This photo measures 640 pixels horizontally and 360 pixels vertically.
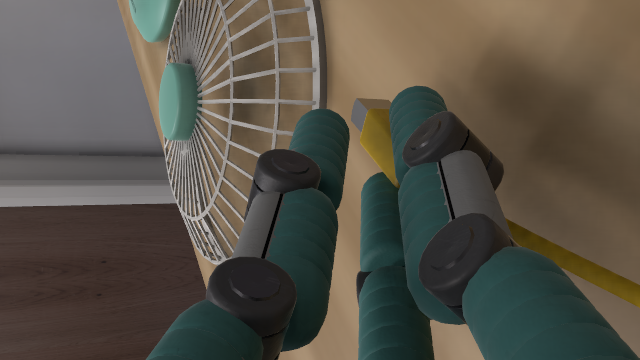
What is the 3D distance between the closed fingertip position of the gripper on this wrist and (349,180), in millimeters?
102

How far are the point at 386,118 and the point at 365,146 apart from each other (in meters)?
0.01

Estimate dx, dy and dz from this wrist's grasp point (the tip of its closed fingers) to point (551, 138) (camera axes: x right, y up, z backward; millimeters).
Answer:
(50, 8, -4)

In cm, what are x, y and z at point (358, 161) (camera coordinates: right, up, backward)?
(1.7, 0.8, -26.1)

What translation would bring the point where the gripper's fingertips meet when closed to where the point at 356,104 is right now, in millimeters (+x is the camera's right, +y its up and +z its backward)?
(-3, 20, -30)

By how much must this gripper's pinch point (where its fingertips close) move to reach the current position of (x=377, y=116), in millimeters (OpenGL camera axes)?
(2, 15, -14)

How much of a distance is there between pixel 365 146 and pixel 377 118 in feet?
0.03

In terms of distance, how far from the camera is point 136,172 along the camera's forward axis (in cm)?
115.4

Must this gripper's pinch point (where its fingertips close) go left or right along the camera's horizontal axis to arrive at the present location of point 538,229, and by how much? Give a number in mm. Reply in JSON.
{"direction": "right", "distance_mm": 48}

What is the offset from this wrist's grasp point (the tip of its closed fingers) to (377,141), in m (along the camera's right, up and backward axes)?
(0.002, 0.007, -0.013)

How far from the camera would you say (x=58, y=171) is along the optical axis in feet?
3.58

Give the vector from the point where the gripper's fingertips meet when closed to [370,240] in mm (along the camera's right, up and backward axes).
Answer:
(-2, -19, 13)

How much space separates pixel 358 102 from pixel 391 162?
32 millimetres

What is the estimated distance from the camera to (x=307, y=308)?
104mm

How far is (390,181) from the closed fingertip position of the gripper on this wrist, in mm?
10

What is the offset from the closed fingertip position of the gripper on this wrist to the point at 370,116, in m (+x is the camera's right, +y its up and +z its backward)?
(0.000, 0.015, -0.017)

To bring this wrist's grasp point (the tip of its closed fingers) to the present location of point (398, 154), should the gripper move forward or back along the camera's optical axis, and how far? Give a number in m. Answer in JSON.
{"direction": "back", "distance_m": 0.027}

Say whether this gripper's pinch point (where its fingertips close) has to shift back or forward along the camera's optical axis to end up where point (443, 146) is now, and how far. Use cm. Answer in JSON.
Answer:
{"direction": "back", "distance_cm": 4.2}

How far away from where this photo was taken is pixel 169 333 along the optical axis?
0.09 meters

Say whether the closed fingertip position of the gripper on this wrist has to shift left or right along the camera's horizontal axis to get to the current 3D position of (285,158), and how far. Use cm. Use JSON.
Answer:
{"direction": "left", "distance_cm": 2.3}
